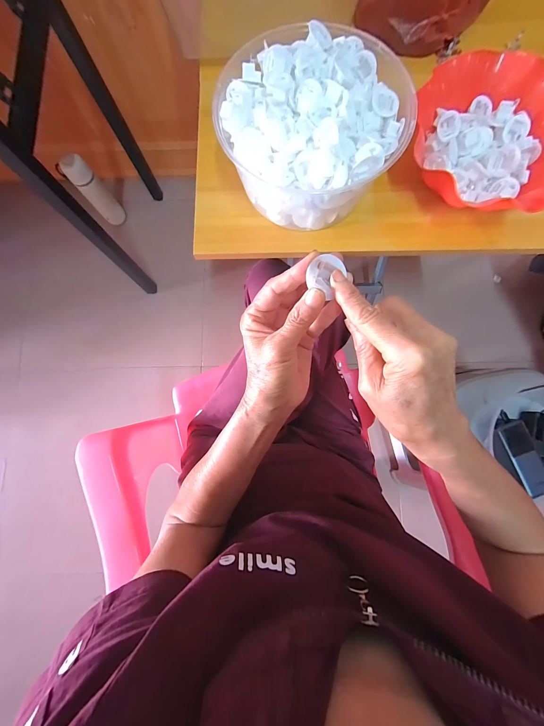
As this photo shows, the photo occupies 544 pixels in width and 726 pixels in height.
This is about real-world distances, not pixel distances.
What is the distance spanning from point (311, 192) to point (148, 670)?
42.1 centimetres

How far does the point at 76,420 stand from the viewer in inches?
44.40

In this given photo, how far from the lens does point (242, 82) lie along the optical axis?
0.320 m

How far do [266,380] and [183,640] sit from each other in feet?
0.536

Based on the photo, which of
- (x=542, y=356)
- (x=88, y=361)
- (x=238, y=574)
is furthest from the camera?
(x=88, y=361)

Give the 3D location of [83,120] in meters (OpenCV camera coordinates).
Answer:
(-0.531, -0.684, 0.766)

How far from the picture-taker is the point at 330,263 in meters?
0.204

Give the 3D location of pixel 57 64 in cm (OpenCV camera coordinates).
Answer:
(-51.4, -71.6, 65.2)

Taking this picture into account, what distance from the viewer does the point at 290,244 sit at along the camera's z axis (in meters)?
0.431

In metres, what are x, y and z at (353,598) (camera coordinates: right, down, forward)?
(0.063, 0.181, 0.208)

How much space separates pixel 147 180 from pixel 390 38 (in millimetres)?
768

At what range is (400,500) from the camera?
802 mm

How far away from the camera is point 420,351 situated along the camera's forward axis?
0.165m

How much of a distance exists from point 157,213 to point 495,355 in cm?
125.7

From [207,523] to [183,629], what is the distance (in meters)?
0.133

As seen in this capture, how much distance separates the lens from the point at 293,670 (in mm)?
139

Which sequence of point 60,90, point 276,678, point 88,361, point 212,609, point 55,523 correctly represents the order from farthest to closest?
1. point 55,523
2. point 88,361
3. point 60,90
4. point 212,609
5. point 276,678

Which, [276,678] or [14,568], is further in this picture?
[14,568]

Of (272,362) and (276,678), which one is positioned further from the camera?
(272,362)

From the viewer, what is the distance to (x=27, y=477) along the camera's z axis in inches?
42.40

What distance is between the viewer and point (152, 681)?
0.137 m

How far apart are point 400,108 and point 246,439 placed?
0.421 m

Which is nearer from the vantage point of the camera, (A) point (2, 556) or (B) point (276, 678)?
(B) point (276, 678)
